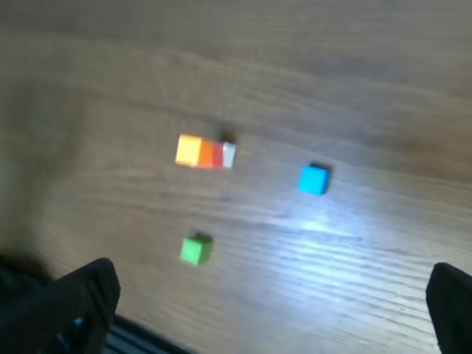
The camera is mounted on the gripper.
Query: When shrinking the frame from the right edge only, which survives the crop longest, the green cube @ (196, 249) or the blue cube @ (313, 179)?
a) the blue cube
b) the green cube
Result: b
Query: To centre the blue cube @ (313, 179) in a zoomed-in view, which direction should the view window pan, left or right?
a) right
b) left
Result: a
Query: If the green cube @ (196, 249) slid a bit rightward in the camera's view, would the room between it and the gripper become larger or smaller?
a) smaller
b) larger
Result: a
